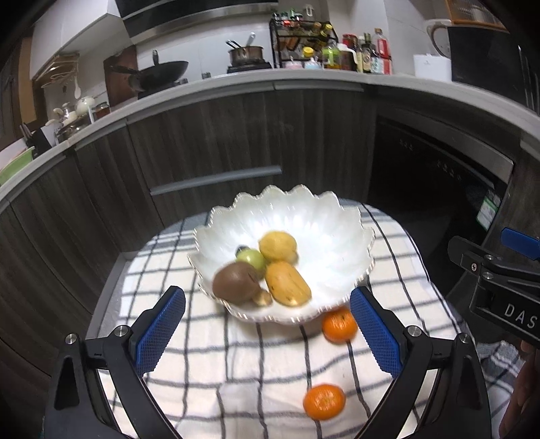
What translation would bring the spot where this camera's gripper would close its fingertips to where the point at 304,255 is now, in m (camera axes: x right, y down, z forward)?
(0.065, 0.009, 0.228)

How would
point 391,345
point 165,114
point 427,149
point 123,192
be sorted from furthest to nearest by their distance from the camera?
point 123,192
point 165,114
point 427,149
point 391,345

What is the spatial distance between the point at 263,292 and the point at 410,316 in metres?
0.229

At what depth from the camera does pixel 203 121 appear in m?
0.672

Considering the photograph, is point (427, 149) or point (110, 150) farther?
point (110, 150)

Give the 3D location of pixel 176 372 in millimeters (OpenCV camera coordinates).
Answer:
(-125, 193, 213)

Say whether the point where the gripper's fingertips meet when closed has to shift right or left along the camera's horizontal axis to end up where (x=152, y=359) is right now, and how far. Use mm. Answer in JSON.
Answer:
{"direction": "left", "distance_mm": 47}

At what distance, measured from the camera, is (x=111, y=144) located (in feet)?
2.107

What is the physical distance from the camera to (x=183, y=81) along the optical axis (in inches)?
25.40

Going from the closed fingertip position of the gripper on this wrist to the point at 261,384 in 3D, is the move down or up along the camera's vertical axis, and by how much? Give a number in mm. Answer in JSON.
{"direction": "down", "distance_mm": 153}

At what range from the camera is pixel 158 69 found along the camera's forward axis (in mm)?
611

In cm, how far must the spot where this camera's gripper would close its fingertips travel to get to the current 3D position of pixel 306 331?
17.2

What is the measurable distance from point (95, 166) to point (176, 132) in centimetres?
46.0

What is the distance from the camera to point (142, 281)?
13.61 inches

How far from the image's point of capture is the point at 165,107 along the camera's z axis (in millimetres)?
608

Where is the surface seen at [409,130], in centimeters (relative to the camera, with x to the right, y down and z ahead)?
(45.5, -31.9, 49.6)

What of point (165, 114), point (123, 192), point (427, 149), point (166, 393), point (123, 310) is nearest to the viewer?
point (166, 393)

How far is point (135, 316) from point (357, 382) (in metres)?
0.354

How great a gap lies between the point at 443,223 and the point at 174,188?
999mm

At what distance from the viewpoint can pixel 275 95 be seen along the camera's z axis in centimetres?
63.6

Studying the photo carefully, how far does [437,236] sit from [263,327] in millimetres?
570

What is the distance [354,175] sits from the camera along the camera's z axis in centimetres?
86.9

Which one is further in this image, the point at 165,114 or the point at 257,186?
the point at 257,186

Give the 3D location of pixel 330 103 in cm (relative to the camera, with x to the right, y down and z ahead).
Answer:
(24.0, -48.5, 66.2)

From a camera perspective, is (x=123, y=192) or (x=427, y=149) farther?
(x=123, y=192)

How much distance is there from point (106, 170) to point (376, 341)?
106.0cm

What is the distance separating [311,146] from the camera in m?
0.773
